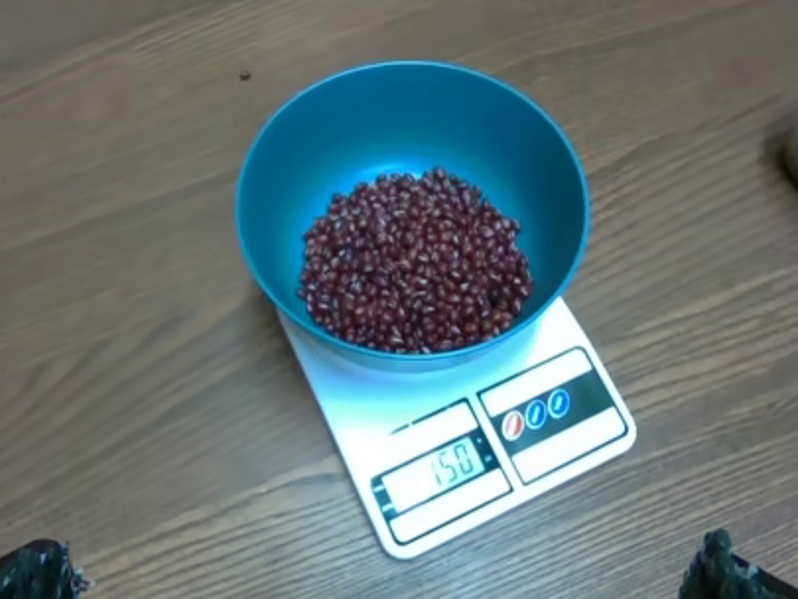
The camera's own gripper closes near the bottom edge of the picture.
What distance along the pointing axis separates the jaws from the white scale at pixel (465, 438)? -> 21.8 cm ahead.
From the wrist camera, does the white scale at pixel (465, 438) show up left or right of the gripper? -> Right, judging by the image.
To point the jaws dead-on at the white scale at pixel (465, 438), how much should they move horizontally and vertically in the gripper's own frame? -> It's 4.2 cm right and 12.0 cm down in the gripper's frame.
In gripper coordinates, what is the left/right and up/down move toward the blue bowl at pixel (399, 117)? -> To line the gripper up with the blue bowl at pixel (399, 117) in its own frame, it should move 0.6 cm right and 3.3 cm up.
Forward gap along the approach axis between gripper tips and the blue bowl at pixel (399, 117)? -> Approx. 30.8 cm.
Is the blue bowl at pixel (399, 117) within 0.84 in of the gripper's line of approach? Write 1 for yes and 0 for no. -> 0
